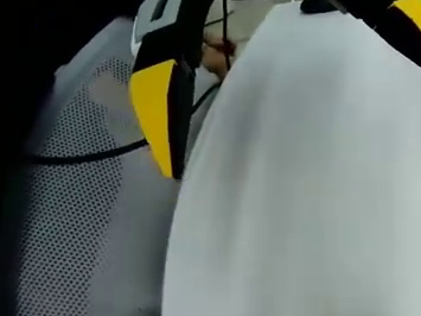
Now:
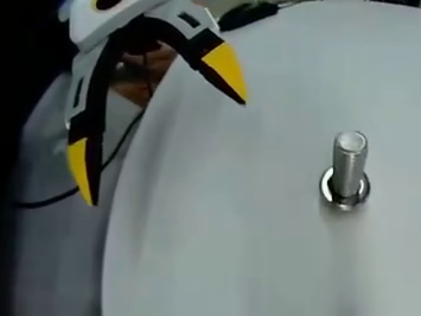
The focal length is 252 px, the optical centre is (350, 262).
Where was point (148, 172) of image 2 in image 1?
[240, 152]
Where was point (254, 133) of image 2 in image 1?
[394, 127]
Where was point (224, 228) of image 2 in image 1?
[376, 240]
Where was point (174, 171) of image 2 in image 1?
[285, 155]
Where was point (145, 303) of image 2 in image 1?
out of view
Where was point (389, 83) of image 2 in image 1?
out of view
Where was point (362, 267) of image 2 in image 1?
out of view
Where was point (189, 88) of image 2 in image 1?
[284, 63]
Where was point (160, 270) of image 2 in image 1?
[271, 286]
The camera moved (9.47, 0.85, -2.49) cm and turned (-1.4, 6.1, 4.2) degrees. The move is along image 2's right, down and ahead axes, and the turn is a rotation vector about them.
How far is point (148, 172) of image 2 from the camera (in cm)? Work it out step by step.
Match in image 1: (240, 152)
Lens distortion: too large to triangulate
Depth by eye ≈ 18.0 cm
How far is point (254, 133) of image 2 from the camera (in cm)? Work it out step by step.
Match in image 1: (394, 127)
Lens distortion: too large to triangulate
Depth by eye ≈ 19.4 cm
